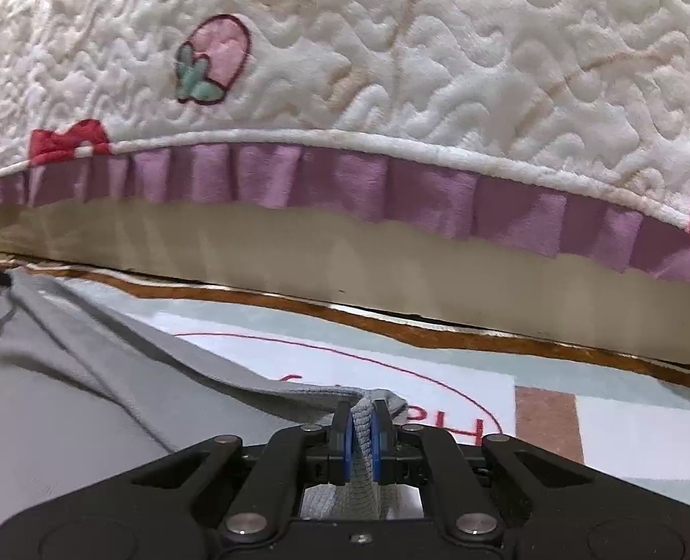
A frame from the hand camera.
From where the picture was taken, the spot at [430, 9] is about 0.187 meters away.
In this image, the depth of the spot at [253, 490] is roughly 0.064 meters.
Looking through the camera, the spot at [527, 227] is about 0.228 meters away.
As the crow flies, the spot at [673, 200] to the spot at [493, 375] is 0.175 meters.
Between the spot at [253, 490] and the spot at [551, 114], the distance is 0.235 meters.
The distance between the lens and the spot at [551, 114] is 0.193 meters.
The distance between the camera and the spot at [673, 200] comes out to 0.181 meters.
